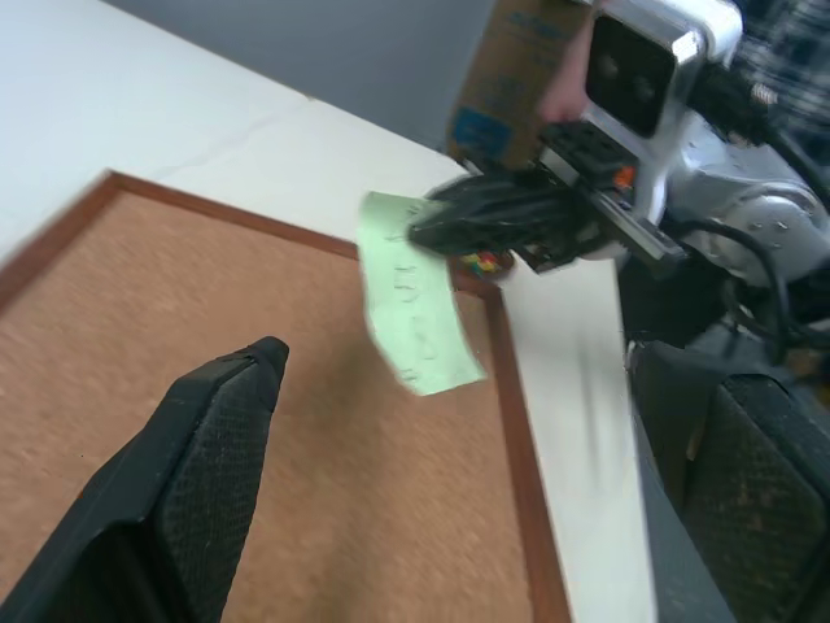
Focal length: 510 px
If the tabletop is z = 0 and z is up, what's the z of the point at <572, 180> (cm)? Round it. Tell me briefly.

Its height is 14 cm.

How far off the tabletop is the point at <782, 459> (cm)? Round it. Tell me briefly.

Its height is 17 cm.

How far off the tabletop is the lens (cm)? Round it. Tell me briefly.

It's 20 cm up.

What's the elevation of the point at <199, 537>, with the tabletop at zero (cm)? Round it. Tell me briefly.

It's 13 cm up.

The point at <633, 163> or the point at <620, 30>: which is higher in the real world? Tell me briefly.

The point at <620, 30> is higher.

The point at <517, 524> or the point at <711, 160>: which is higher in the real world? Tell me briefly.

It's the point at <711, 160>.

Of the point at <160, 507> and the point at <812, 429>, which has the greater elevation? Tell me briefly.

The point at <812, 429> is higher.

